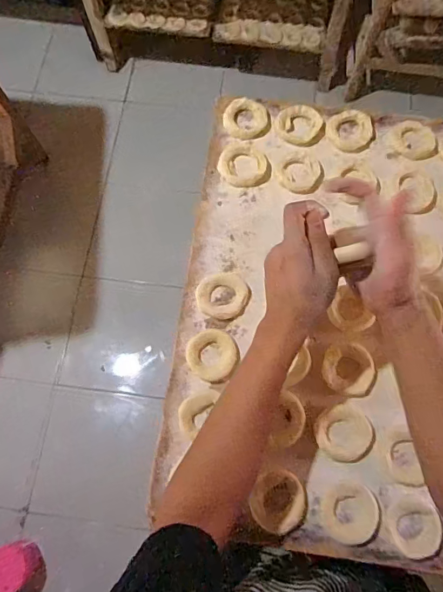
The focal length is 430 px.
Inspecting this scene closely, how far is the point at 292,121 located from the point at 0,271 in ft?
4.115

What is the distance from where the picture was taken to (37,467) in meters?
1.448

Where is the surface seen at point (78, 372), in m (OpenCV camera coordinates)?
(-0.526, 0.279, 1.574)

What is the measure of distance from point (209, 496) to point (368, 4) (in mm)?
1640

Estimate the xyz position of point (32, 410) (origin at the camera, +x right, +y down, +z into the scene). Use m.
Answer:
(-0.662, 0.402, 1.499)

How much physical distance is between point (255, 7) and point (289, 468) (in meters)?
1.678

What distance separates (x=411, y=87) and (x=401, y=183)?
1298 millimetres

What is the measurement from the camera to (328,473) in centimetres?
50.8

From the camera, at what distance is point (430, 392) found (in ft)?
1.404

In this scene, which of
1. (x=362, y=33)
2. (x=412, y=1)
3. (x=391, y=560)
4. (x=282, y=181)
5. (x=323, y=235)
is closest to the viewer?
(x=323, y=235)

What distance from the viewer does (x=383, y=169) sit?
62.2cm

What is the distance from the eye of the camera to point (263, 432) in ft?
1.508

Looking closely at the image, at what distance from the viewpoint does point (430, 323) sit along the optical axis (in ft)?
1.400

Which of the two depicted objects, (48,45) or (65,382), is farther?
(48,45)

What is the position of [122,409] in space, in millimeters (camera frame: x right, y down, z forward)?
(-369, 425, 1599)

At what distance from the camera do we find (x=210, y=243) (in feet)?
1.925

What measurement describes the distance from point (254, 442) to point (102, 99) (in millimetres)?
1853

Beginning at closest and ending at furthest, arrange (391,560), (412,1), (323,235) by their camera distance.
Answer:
(323,235) < (391,560) < (412,1)

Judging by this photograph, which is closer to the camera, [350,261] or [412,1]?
[350,261]

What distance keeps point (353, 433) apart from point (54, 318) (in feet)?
4.253

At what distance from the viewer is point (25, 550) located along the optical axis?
134.9 centimetres

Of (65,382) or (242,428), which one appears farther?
(65,382)

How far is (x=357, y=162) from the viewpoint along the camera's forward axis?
61.9 cm
